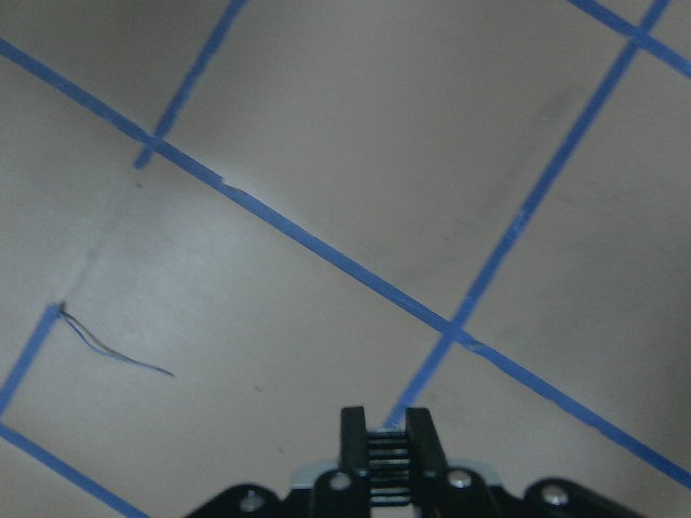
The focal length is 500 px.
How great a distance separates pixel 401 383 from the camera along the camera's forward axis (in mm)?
358

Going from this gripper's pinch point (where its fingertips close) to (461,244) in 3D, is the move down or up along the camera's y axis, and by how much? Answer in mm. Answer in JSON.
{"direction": "up", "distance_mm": 69}

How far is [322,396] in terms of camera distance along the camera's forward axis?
360 mm

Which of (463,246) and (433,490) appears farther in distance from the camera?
(463,246)

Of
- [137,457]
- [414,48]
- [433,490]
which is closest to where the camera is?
[433,490]

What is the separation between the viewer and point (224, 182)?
0.352 m

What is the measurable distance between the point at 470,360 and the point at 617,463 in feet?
0.424

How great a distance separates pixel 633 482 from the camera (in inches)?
14.08

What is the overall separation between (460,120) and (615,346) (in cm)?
19.3

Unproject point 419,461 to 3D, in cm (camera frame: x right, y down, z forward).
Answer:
(1.8, 5.1, 12.7)

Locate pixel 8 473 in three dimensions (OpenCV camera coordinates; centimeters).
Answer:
(-25.0, 15.7, 36.8)

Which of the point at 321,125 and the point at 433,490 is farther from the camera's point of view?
the point at 321,125

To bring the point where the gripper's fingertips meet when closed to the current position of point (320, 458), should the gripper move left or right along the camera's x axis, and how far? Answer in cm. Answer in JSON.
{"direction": "left", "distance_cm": 3.1}

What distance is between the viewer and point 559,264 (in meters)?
0.349

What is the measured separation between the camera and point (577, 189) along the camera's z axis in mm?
346

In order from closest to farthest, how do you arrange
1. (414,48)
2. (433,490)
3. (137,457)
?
(433,490)
(414,48)
(137,457)

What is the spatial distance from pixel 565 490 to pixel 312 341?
0.862ft

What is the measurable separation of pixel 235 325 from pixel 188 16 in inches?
8.57

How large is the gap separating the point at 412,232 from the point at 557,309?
4.52 inches

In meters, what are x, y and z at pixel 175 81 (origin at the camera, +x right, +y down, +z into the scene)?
(-0.119, -0.125, 0.349)

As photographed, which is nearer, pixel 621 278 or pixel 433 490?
pixel 433 490

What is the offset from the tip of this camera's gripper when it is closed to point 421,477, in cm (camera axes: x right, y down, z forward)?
(0.6, -0.5, -3.8)

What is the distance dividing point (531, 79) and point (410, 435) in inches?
11.27

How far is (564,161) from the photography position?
0.345 metres

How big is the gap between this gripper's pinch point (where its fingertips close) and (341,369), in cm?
19.9

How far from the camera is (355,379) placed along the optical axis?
0.358m

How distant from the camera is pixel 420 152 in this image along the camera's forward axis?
347 mm
